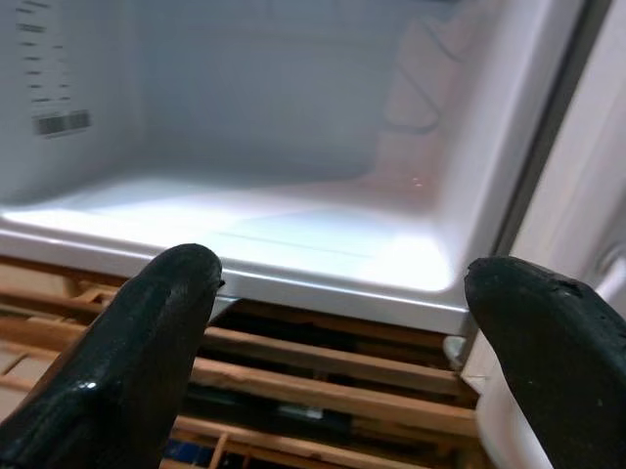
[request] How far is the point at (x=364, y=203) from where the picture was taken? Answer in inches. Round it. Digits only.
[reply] 15
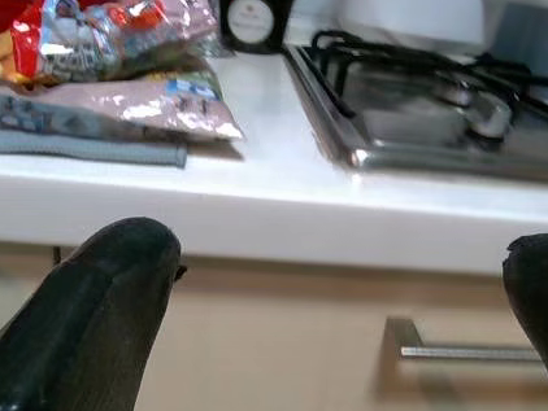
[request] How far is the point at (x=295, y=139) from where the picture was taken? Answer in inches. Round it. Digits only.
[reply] 14
